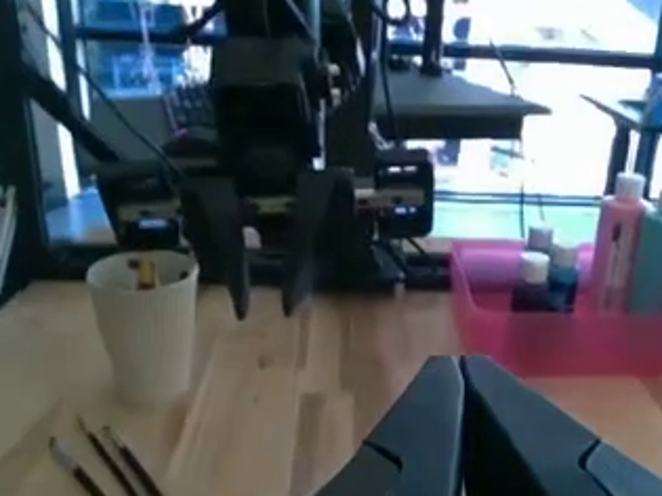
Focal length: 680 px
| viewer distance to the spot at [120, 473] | 49 cm |
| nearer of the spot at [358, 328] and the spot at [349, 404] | the spot at [349, 404] |
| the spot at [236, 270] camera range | 34 cm |
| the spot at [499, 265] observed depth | 75 cm |
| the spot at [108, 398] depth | 58 cm |
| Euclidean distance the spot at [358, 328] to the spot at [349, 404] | 14 cm |
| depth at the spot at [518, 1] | 345 cm |
